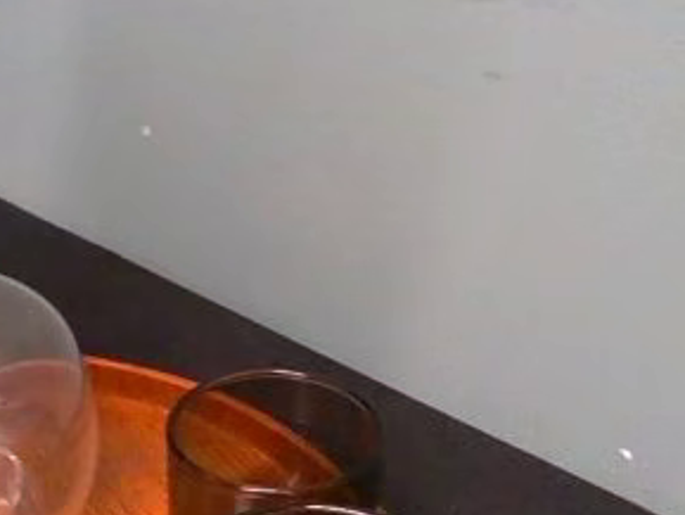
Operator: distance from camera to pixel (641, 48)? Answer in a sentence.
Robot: Relative to the camera, pixel (641, 48) sits at a depth of 33.6 cm.
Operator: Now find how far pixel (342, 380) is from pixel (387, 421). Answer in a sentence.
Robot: Pixel (342, 380) lies at a distance from pixel (387, 421) of about 4.1 cm.
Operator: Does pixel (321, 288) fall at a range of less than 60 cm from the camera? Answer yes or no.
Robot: Yes.
